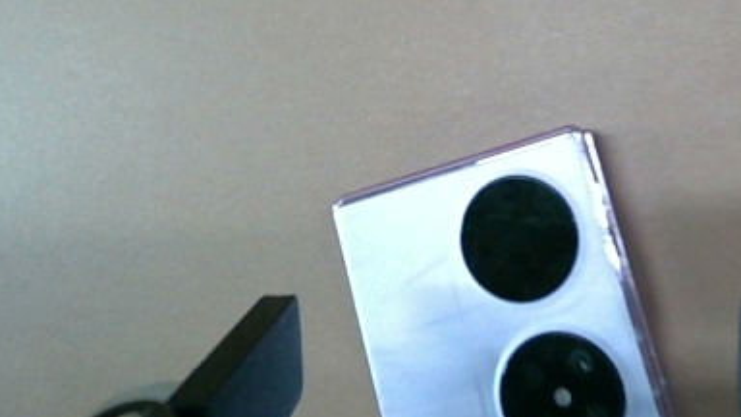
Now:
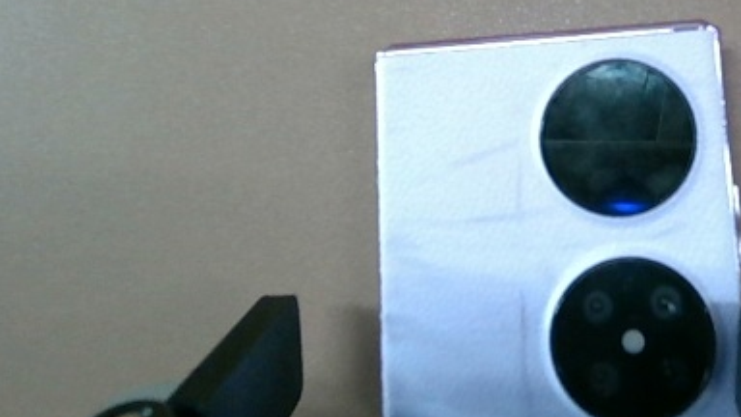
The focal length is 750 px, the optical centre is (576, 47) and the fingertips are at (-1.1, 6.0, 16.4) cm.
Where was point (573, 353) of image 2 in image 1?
[519, 413]
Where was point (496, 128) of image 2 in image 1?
[430, 248]
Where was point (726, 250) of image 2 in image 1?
[619, 313]
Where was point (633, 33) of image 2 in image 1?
[517, 151]
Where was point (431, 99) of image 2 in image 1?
[378, 235]
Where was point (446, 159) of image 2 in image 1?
[399, 280]
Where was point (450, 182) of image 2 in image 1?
[405, 297]
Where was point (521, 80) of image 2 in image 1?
[441, 207]
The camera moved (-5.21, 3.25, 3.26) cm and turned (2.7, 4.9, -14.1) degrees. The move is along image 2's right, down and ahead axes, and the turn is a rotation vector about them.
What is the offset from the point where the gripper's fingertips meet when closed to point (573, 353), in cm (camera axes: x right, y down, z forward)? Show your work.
Match in image 1: (519, 413)
Lens distortion: small
With the camera's turn undone = (519, 413) rotated by (-2.7, -4.9, 14.1) degrees = (356, 429)
Disparity in x = 356 - 573 = -217 px
Pixels from centre = 356 - 576 = -220 px
Depth = (focal length * move right - pixels from centre * move ahead) / disparity = (750 * (-5.21) - (-220) * 3.26) / (-217) = (-3907.5 - (-717.2)) / (-217) = -3190.3 / (-217) = 14.7 cm
Right of the camera = (x - centre x) * depth / focal length = (573 - 576) * 14.7 / 750 = -0.1 cm
Down from the camera = (y - centre y) * depth / focal length = (353 - 47) * 14.7 / 750 = 6.0 cm
From the fingertips = (right, down, depth) - fingertips = (-0.1, 6.0, 14.7) - (-1.1, 6.0, 16.4) = (1.0, 0.0, -1.7) cm
Between the fingers? yes
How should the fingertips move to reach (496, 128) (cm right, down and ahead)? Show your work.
Match in image 1: (430, 248)
Lens distortion: small
With the camera's turn undone = (430, 248) rotated by (-2.7, -4.9, 14.1) degrees = (309, 240)
Disparity in x = 309 - 496 = -187 px
Pixels from centre = 309 - 576 = -267 px
Depth = (focal length * move right - pixels from centre * move ahead) / disparity = (750 * (-5.21) - (-267) * 3.26) / (-187) = (-3907.5 - (-870.42)) / (-187) = -3037.08 / (-187) = 16.2 cm
Right of the camera = (x - centre x) * depth / focal length = (496 - 576) * 16.2 / 750 = -1.7 cm
Down from the camera = (y - centre y) * depth / focal length = (128 - 47) * 16.2 / 750 = 1.7 cm
From the fingertips = (right, down, depth) - fingertips = (-1.7, 1.7, 16.2) - (-1.1, 6.0, 16.4) = (-0.6, -4.3, -0.2) cm
Between the fingers? no
